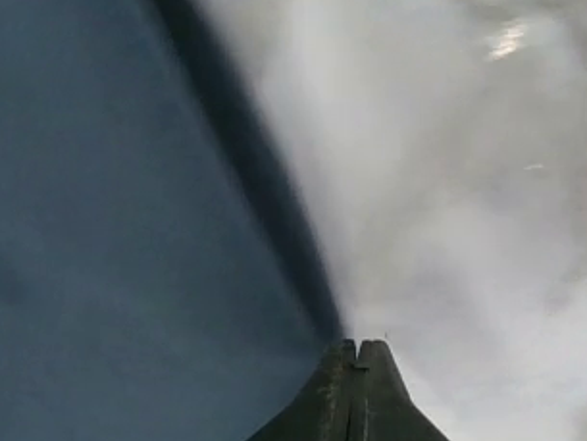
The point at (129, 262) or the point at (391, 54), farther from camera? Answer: The point at (129, 262).
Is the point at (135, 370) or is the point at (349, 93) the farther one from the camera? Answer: The point at (135, 370).
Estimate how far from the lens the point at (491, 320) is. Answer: 16.2 centimeters.
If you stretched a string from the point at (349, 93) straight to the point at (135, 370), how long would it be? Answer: 8.3 centimeters.
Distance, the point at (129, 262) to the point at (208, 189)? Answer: 2.5 centimeters.
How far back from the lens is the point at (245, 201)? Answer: 15.2 centimeters.
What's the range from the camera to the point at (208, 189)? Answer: 15.0 centimeters.
